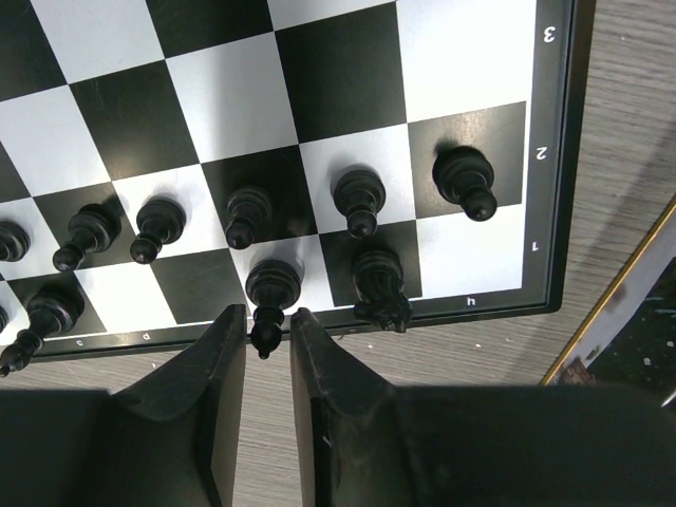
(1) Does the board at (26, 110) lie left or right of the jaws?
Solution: left
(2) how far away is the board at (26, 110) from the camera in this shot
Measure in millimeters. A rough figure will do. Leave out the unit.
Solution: 140
